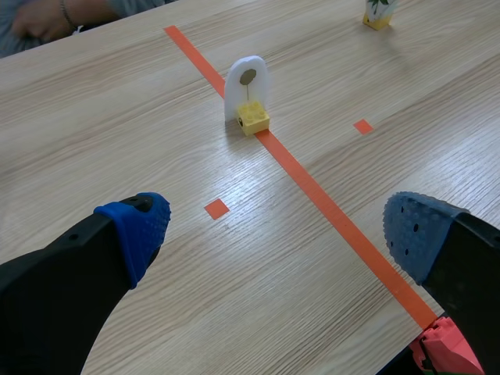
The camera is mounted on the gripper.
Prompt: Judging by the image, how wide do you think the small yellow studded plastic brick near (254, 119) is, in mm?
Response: 36 mm

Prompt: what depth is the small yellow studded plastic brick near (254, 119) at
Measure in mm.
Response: 374 mm

